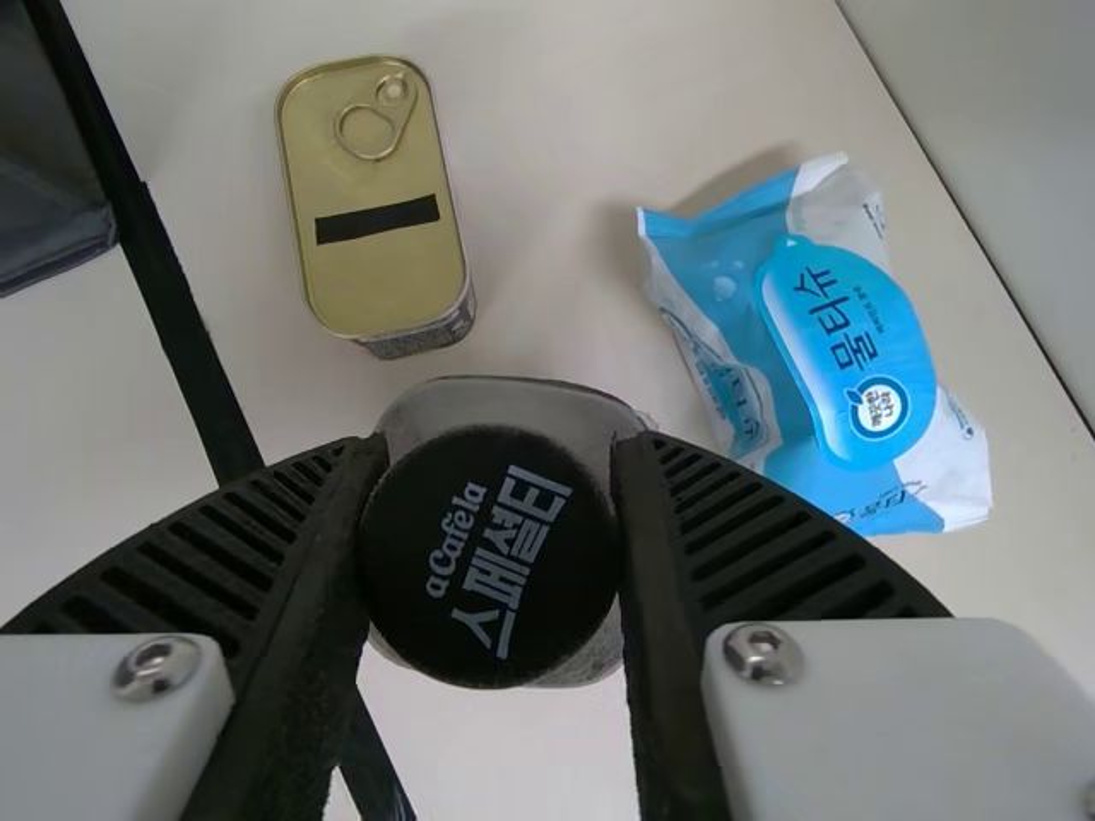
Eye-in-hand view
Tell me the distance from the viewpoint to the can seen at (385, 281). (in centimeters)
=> The distance between the lens and the can seen at (385, 281) is 22.8 cm.
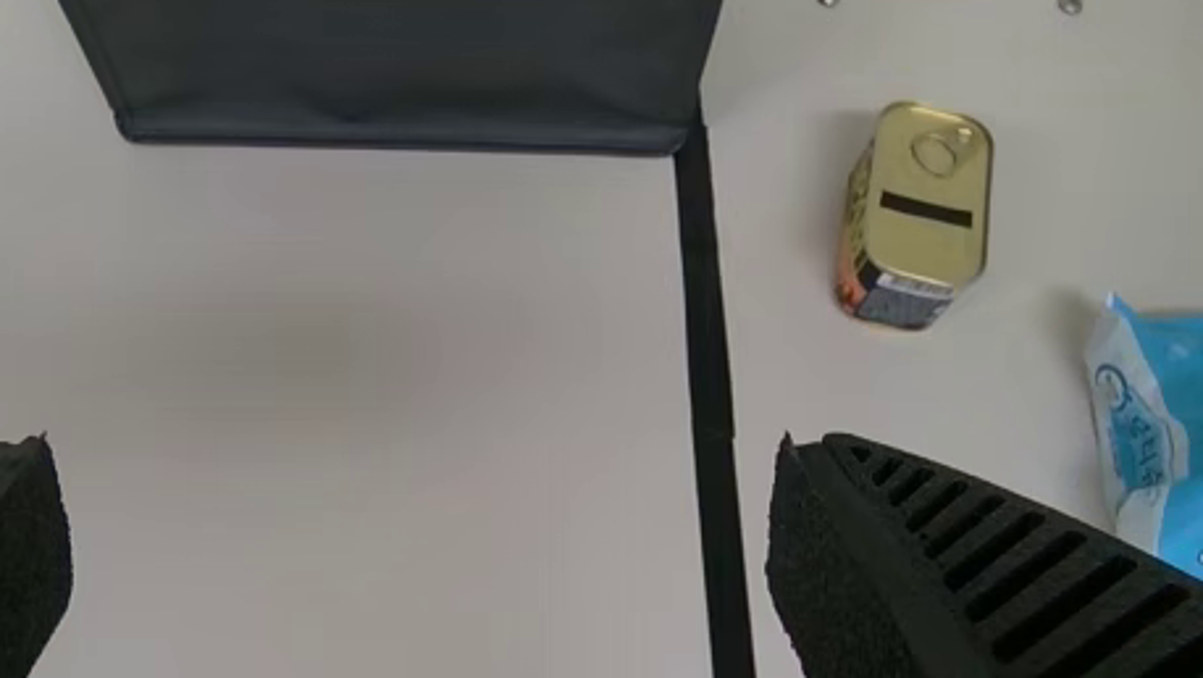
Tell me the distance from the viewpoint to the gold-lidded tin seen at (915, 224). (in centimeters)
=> The distance between the lens and the gold-lidded tin seen at (915, 224) is 46.7 cm.
